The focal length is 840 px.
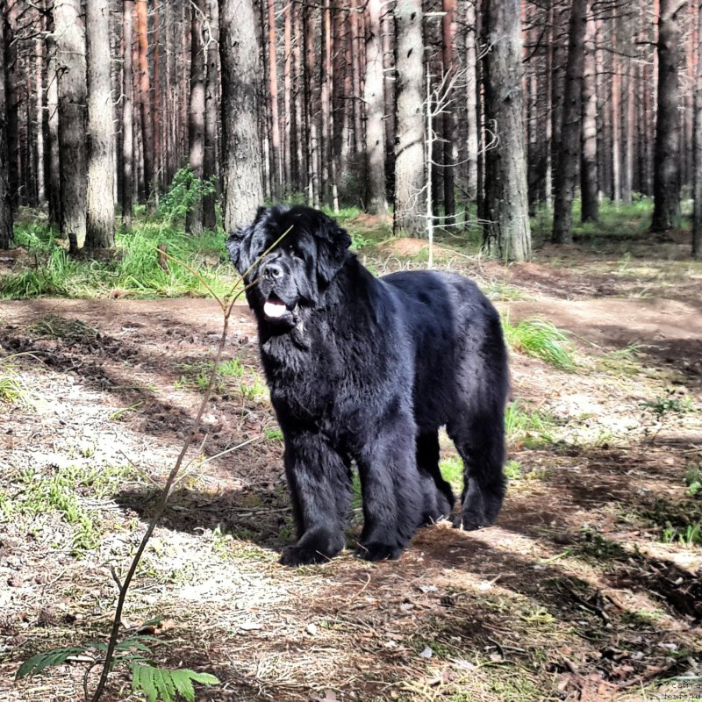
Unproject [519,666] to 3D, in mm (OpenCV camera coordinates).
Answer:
(668, 1248, 3328)

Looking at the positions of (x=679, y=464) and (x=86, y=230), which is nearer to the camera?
(x=679, y=464)

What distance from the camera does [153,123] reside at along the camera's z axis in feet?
92.7

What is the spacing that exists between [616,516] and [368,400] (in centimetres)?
186

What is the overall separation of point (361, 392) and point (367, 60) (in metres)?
17.3

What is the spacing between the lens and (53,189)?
18.7 m

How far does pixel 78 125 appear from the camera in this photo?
1356 centimetres

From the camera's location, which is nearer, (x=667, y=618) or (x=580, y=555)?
(x=667, y=618)

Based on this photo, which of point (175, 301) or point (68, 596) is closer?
point (68, 596)

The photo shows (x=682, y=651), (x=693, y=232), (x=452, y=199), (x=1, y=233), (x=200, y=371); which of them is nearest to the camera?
(x=682, y=651)

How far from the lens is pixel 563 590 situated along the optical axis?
13.3ft

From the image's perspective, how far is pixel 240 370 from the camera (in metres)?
7.45

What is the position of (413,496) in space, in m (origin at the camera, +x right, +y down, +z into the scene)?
(0.33, 0.77, 4.49)

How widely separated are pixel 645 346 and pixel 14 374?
6.46 meters

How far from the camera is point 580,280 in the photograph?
13453 millimetres

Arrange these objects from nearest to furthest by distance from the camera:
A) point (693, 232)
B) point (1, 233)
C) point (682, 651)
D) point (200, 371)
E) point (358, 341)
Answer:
point (682, 651)
point (358, 341)
point (200, 371)
point (1, 233)
point (693, 232)

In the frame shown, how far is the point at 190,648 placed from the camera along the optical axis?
3.31 meters

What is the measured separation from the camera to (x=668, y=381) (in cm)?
839

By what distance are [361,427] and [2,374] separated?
337 centimetres

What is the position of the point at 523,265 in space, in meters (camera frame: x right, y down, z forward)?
(2.74, -1.36, 13.37)

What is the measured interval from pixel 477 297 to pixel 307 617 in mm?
2478

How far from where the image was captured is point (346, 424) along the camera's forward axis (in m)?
4.30

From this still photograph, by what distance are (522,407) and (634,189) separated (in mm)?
43132
